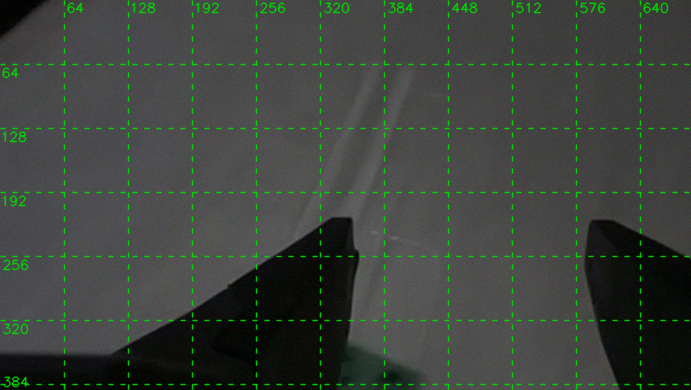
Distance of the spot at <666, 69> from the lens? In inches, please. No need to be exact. 11
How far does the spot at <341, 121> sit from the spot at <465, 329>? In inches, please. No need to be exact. 4
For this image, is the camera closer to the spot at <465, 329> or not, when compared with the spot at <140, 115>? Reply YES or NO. YES
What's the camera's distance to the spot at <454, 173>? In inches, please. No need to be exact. 10
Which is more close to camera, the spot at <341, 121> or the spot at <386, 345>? spot at <386, 345>
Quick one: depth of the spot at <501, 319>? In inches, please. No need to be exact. 8
